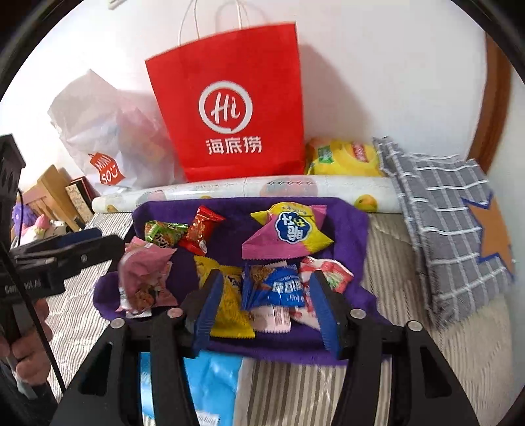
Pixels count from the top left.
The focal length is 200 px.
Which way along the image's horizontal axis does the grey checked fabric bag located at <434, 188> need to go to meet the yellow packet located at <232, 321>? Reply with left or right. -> Left
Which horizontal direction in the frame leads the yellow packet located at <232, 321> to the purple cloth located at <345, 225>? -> Right
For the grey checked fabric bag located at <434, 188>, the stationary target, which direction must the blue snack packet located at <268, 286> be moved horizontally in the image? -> Right
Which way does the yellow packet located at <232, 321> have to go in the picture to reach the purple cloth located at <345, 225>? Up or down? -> Up
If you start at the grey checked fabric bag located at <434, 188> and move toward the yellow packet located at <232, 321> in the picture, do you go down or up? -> Down
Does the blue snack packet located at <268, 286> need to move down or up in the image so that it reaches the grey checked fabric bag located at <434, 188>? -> Up
